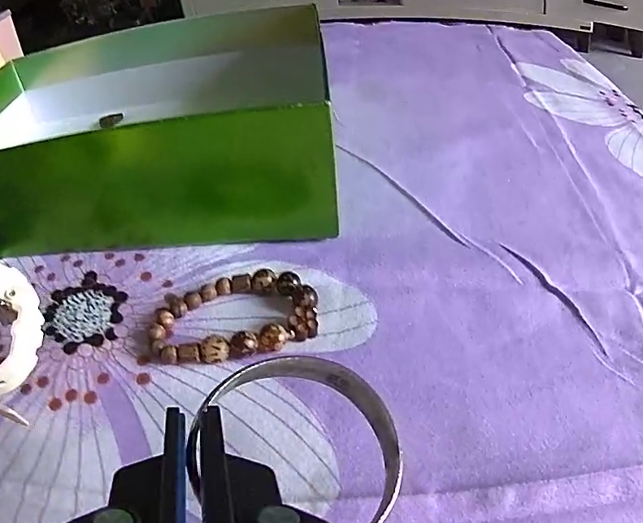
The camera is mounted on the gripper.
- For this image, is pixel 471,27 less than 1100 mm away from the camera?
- Yep
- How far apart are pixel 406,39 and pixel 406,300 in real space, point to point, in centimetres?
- Straight line: 39 cm.
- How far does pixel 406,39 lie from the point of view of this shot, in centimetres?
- Close to 51 cm.
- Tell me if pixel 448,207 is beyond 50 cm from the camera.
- Nope
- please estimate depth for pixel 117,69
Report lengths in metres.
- The camera is 0.38 m from pixel 117,69.
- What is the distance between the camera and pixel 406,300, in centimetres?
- Close to 22 cm.
